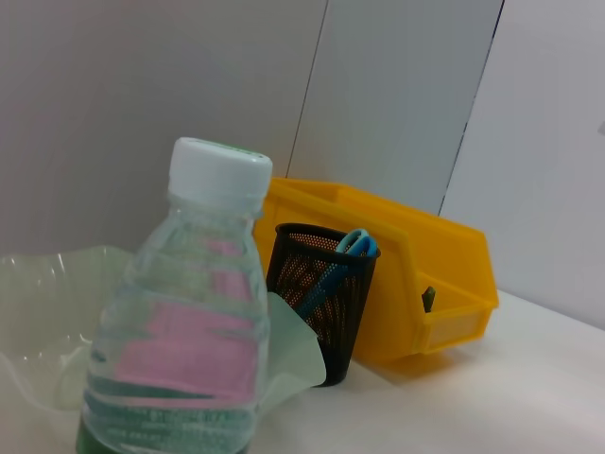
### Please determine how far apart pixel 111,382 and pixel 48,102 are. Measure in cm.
27.9 cm

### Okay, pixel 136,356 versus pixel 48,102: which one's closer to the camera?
pixel 136,356

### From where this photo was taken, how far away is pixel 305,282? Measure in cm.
41.8 cm

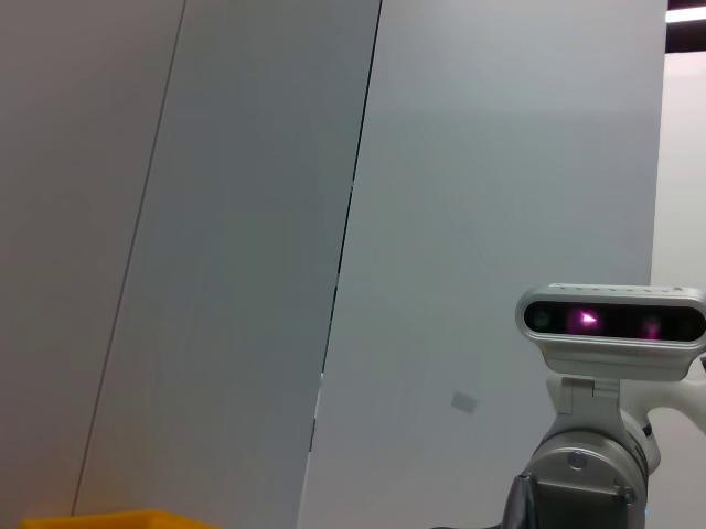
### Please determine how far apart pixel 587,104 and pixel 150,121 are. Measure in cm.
57.0 cm

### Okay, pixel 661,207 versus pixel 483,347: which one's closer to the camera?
pixel 483,347

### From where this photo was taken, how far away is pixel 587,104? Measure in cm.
87.9 cm

